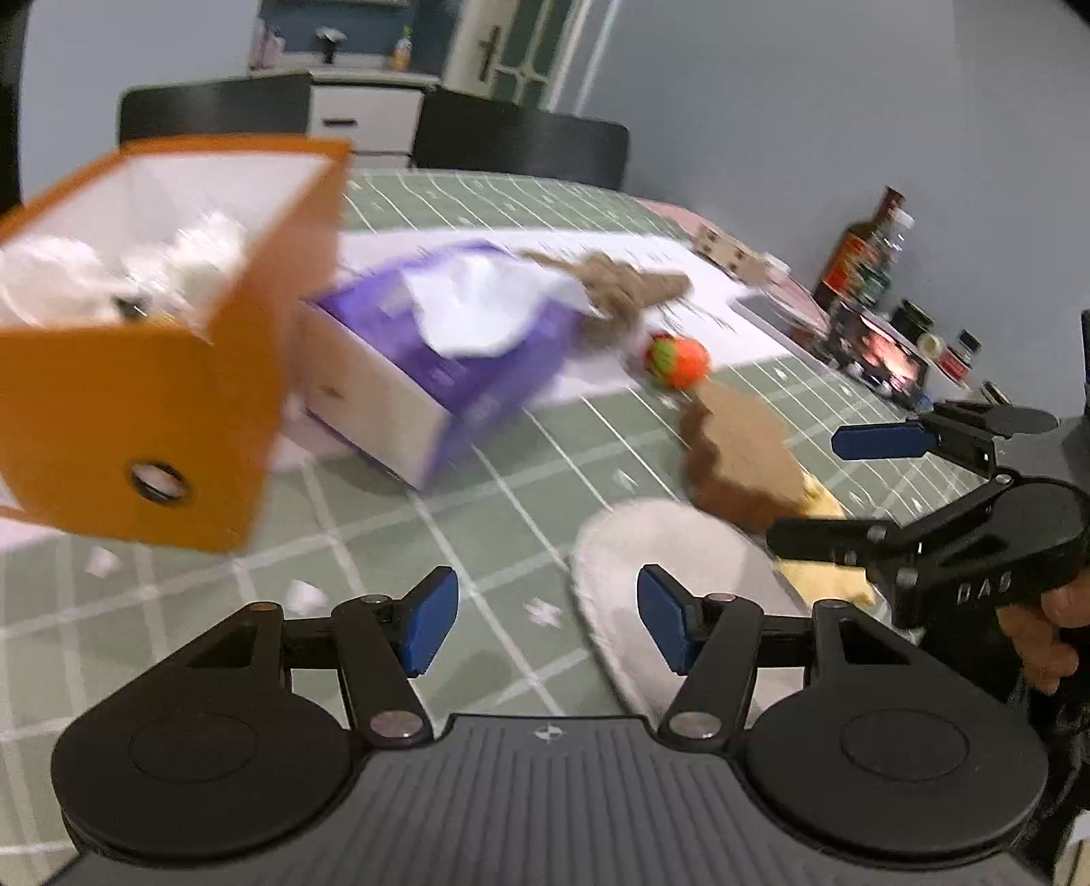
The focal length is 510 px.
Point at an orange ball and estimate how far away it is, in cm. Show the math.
Location: (675, 361)
Opposite edges: (645, 356), (709, 368)
Apparent size = √((709 - 645)² + (368 - 356)²) = 65 px
Physical size ≈ 5.1 cm
Distance = focal length · physical size / apparent size = 510 · 5.1 / 65 = 40.0 cm
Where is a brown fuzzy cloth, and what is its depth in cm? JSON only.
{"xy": [622, 290], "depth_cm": 35.0}
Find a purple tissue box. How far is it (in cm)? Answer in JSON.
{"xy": [414, 407], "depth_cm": 20.7}
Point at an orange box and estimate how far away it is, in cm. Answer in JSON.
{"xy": [142, 432], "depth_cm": 13.3}
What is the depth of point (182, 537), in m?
0.175
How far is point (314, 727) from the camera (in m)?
0.055
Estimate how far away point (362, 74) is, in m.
1.396
